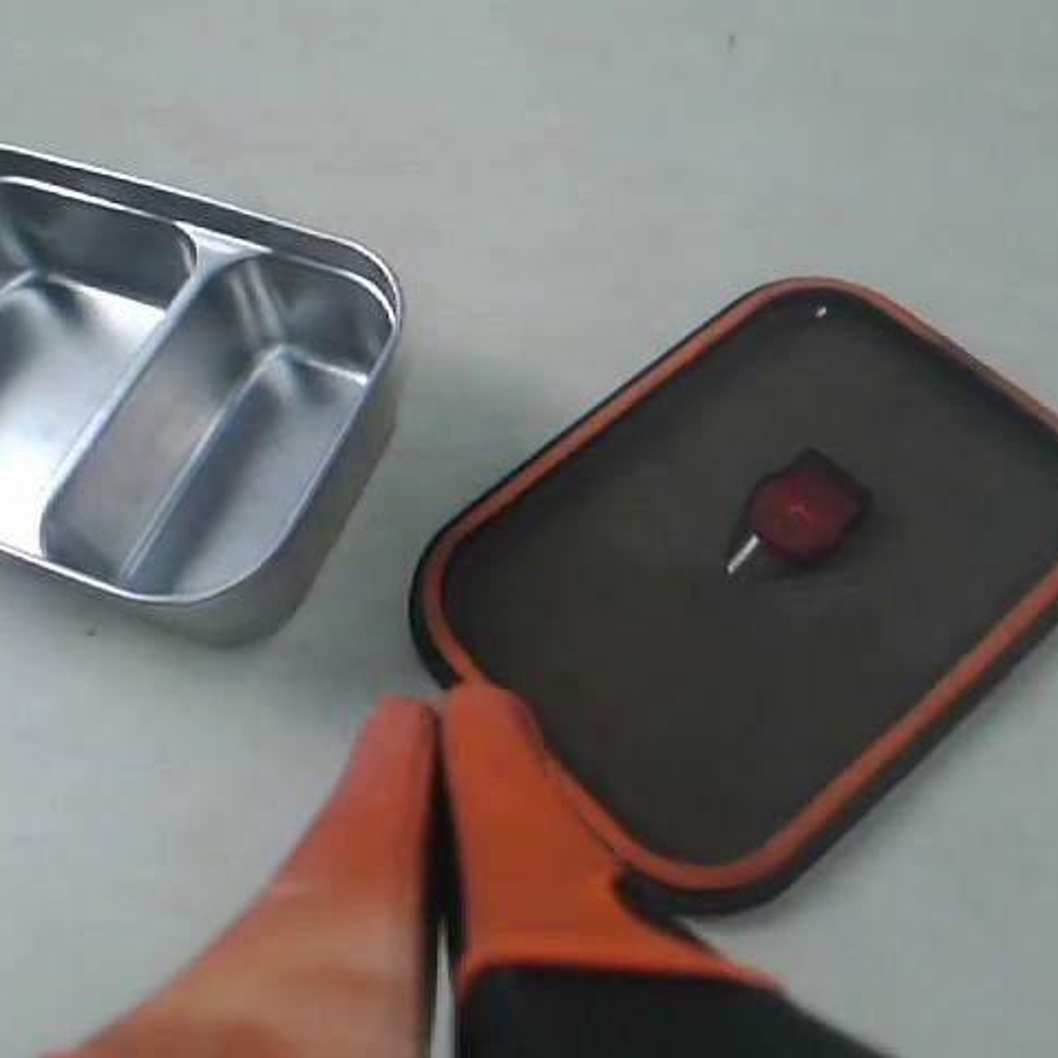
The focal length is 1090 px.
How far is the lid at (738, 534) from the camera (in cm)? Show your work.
Actual size ≈ 15.3 cm
Opposite edges: (607, 401), (938, 736)
Size in the image = √((938 − 607)² + (736 − 401)²) = 471 px
Depth = focal length × actual size ÷ size in the image = 1090 × 15.3 ÷ 471 = 35.4 cm
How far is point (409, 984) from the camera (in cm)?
6.7
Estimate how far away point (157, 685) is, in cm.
37.0
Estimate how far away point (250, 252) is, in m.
0.40
